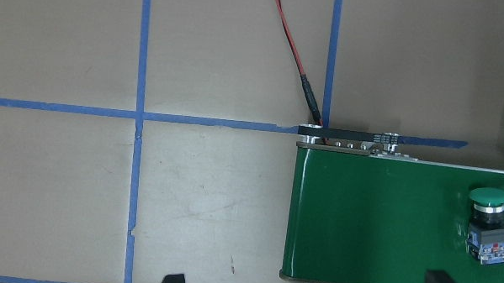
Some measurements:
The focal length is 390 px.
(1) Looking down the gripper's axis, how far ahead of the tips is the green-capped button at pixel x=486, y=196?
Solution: Approx. 26.9cm
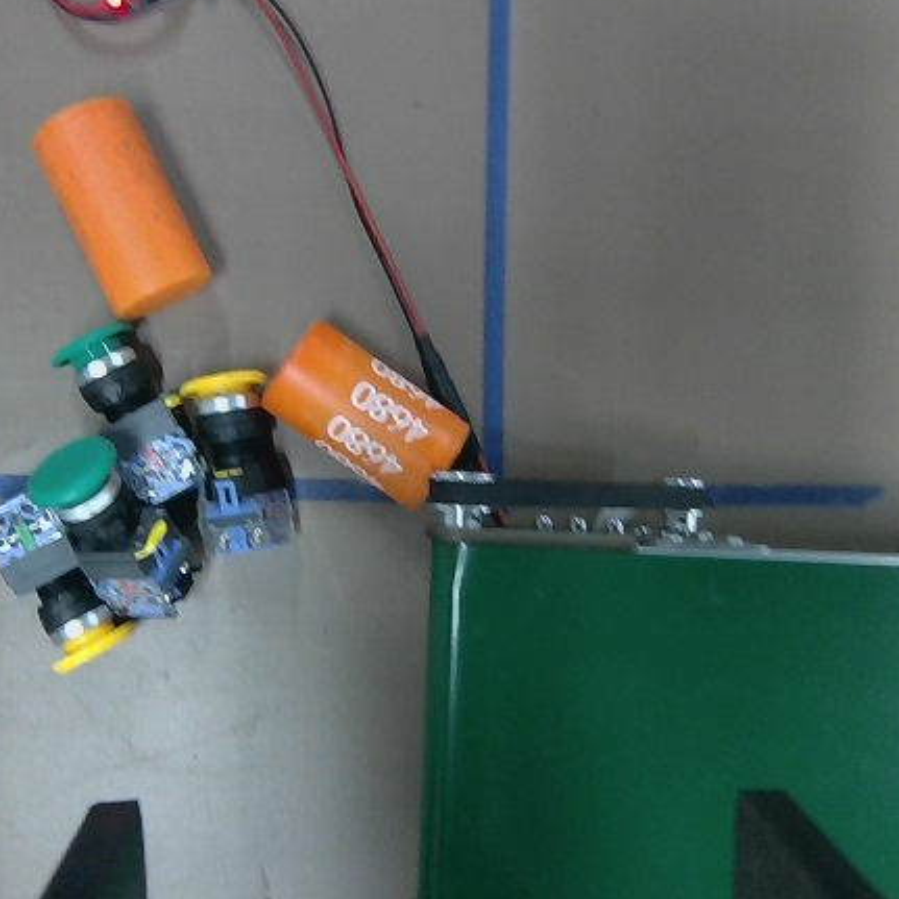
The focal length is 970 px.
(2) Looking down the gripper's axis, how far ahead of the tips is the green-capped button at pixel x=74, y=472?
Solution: Approx. 22.4cm
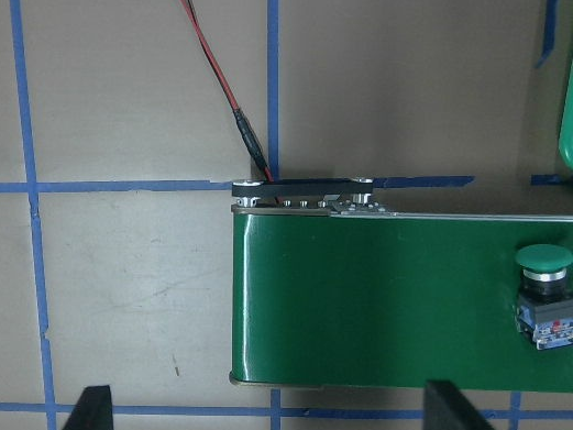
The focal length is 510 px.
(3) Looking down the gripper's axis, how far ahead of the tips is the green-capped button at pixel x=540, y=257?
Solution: Approx. 25.4cm
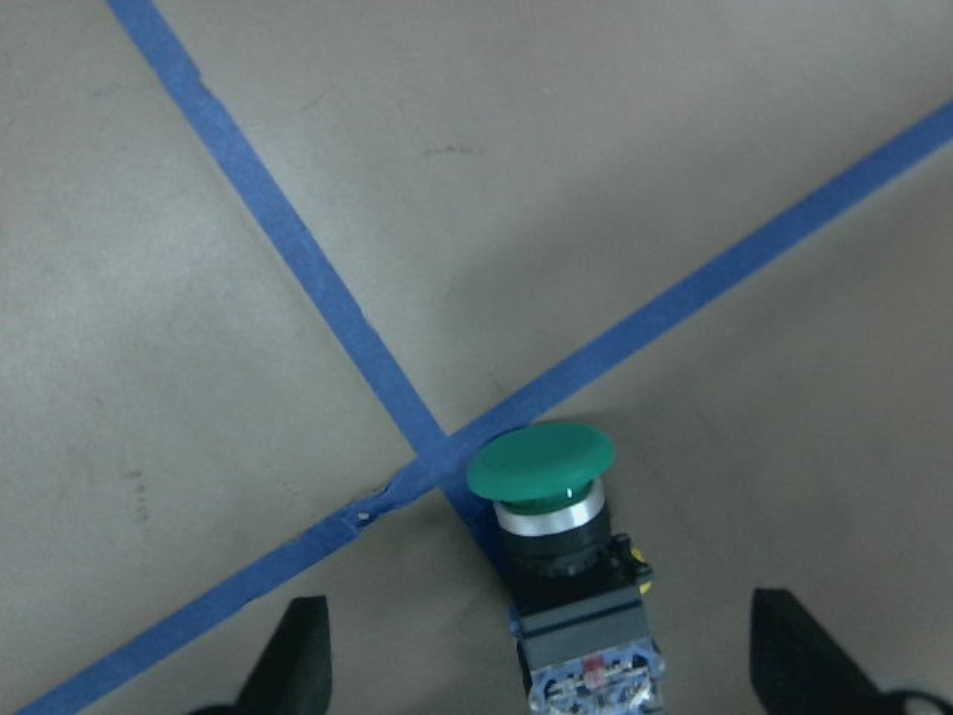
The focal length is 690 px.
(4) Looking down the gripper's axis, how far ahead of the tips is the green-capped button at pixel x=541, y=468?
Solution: Approx. 1.6cm
